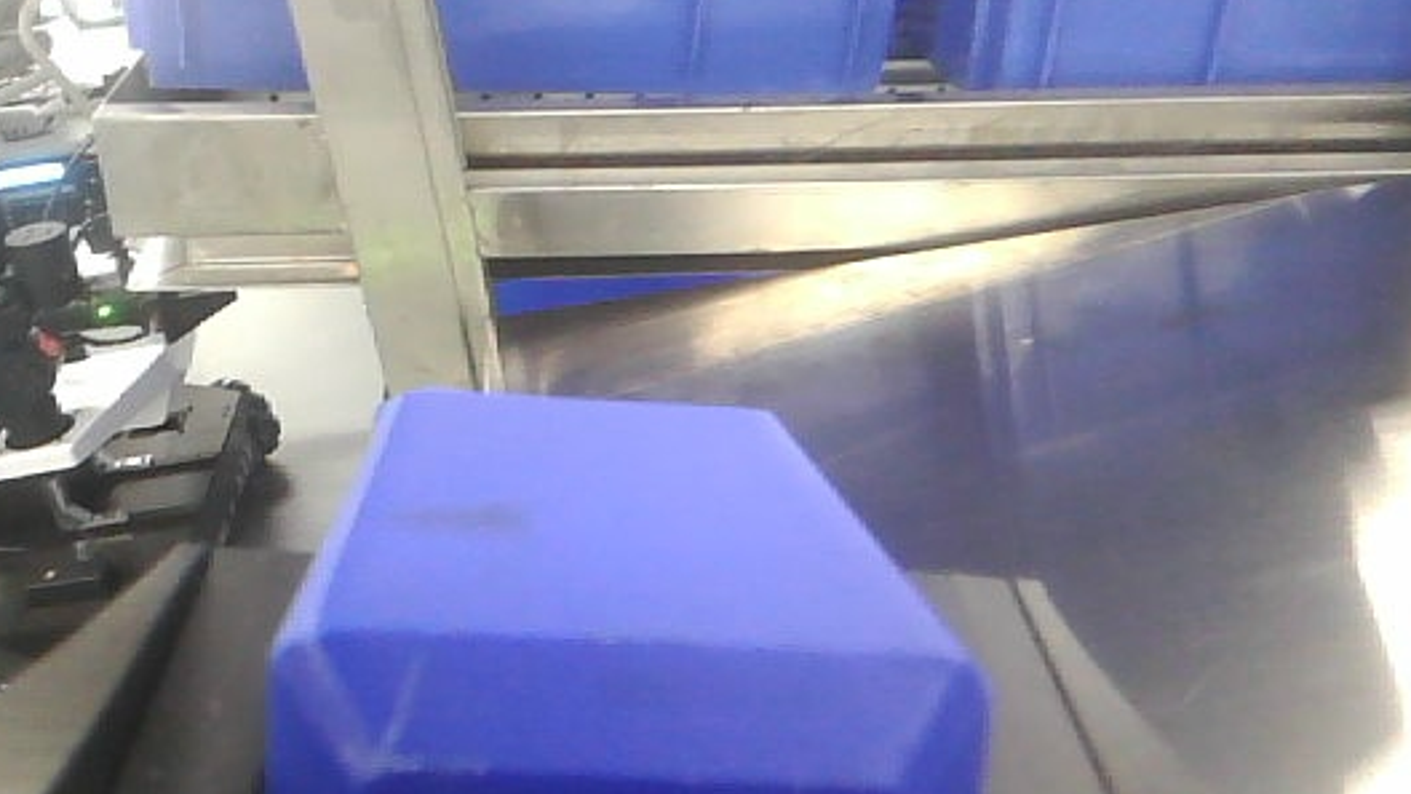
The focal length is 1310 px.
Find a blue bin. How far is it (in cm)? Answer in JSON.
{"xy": [626, 739], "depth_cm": 7.1}
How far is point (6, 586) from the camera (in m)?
1.592
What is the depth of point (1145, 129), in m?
0.736
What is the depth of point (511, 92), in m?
0.745
